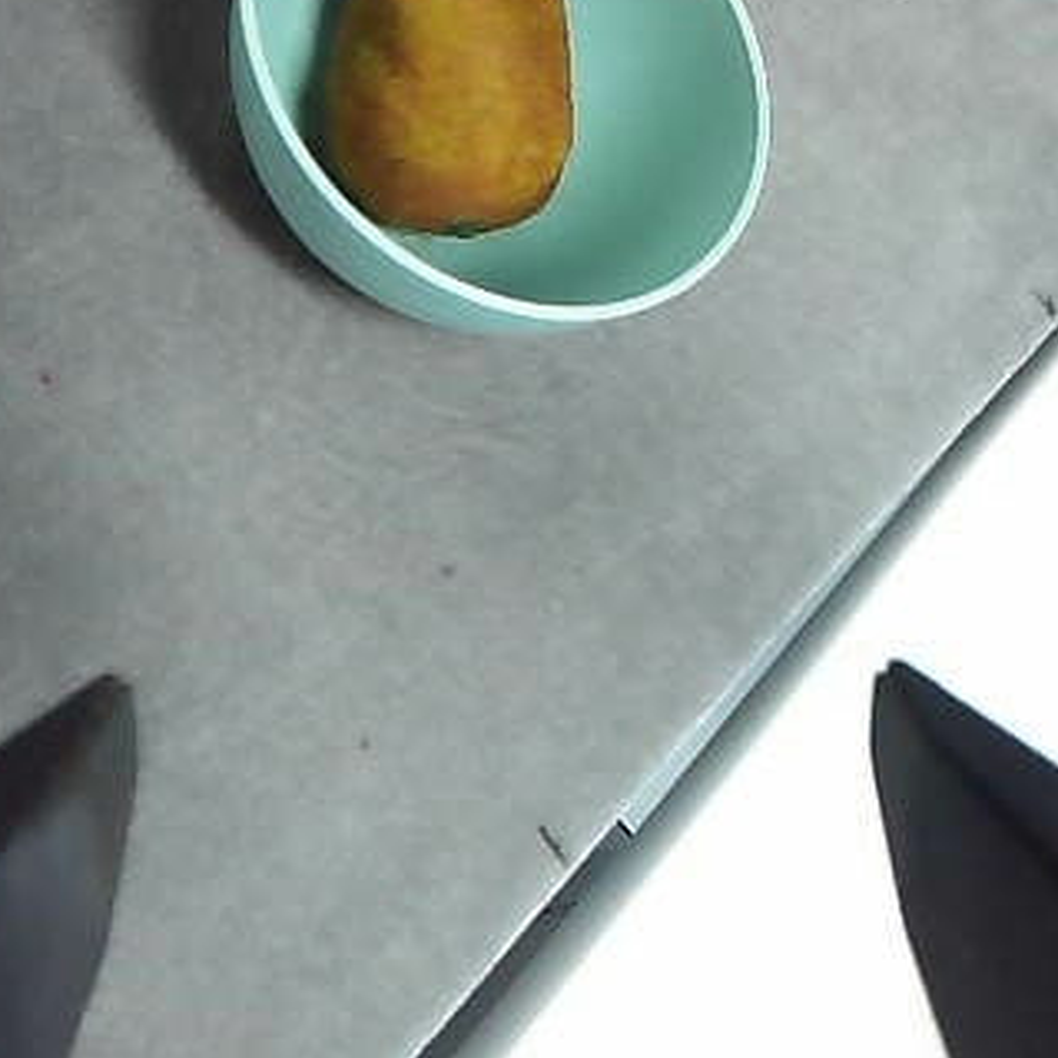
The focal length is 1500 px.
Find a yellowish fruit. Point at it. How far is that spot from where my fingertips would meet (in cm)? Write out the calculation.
Where the fingertips would meet: at (521, 712), depth ≈ 12.3 cm
Yellowish fruit: at (452, 77), depth ≈ 31.3 cm
Forward = object depth − fingertip depth = 31.3 − 12.3 = 19.0 cm
Right of the fingertips ≈ -1.3 cm
Down from the fingertips ≈ -8.6 cm
Total distance = √(forward² + right² + down²) = √(19.0² + (-1.3)² + (-8.6)²) = 20.9 cm
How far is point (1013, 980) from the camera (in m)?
0.094
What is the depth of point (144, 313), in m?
0.314
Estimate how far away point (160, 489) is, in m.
0.304
